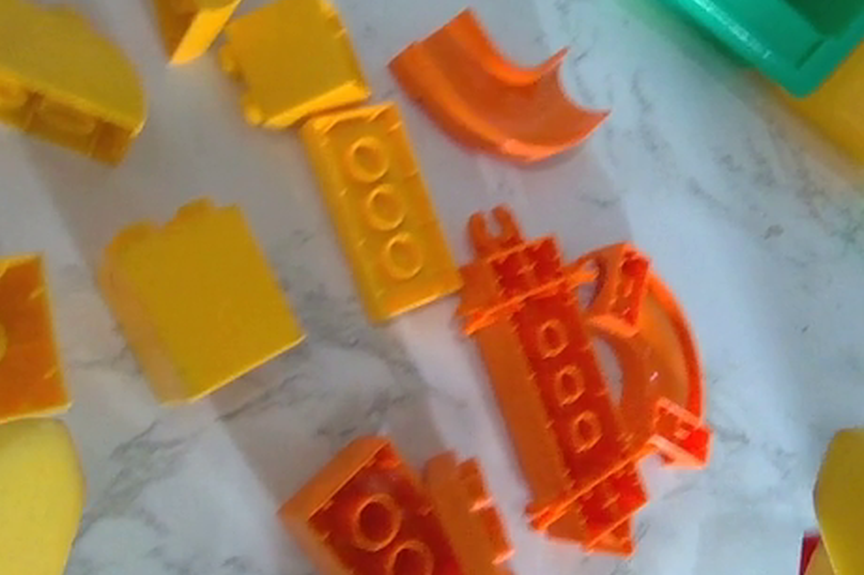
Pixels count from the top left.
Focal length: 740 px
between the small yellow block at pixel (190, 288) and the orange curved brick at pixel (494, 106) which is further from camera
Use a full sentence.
Comparing the orange curved brick at pixel (494, 106) and the small yellow block at pixel (190, 288), the more distant object is the orange curved brick.
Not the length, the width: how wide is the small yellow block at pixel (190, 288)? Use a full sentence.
The physical width of the small yellow block at pixel (190, 288) comes out to 3.9 centimetres.
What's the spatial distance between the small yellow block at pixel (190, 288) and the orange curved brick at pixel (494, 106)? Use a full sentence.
Taking depth into account, the small yellow block at pixel (190, 288) and the orange curved brick at pixel (494, 106) are 13.1 centimetres apart.
